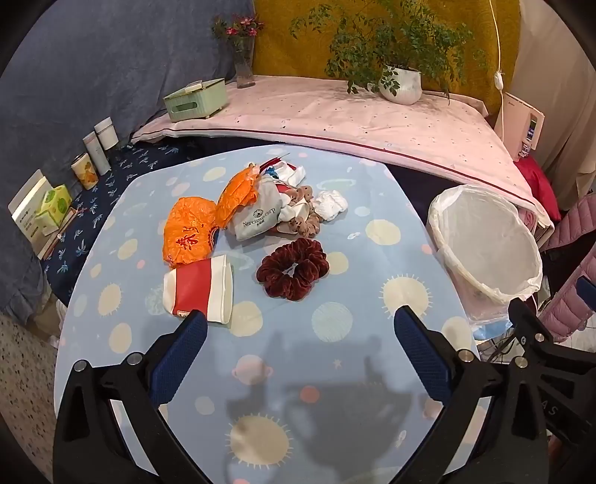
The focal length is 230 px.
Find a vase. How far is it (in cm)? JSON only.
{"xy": [244, 63], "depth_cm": 86.2}
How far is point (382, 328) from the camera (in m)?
0.234
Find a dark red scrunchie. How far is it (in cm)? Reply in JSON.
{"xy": [292, 268], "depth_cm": 28.6}
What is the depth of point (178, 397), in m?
0.190
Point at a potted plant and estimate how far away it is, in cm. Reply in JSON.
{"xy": [400, 84], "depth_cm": 57.6}
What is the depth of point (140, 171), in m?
0.602
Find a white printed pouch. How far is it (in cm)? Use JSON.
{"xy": [257, 220], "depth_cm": 30.0}
